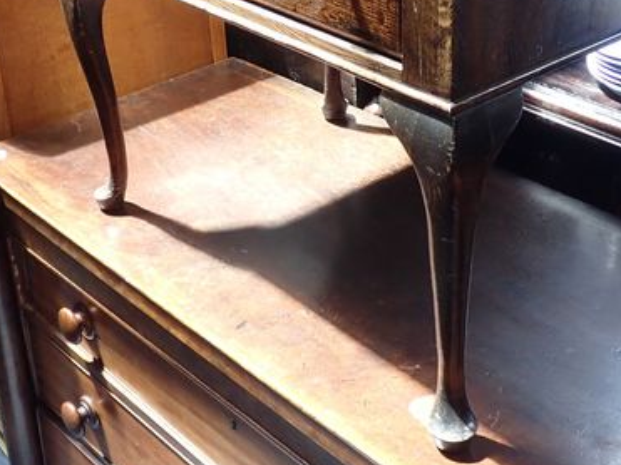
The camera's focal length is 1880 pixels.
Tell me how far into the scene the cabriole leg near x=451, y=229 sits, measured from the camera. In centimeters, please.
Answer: 180.9
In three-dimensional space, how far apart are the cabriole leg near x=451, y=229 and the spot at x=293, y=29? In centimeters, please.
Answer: 26.2
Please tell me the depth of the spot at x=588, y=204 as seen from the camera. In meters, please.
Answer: 2.207
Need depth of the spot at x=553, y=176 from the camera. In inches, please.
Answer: 88.7
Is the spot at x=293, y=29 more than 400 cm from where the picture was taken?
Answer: no
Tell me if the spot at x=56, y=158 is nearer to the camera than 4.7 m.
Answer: yes
